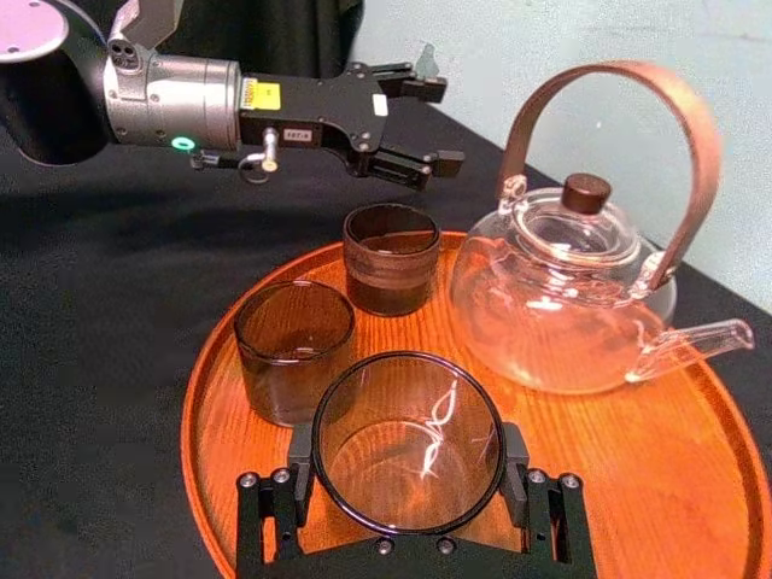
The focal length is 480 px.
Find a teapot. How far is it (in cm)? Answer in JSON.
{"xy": [563, 296], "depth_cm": 27.4}
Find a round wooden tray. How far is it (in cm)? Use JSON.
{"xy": [664, 452], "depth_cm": 27.6}
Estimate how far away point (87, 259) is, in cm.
40.1
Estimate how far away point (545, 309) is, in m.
0.278
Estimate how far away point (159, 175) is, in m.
0.526
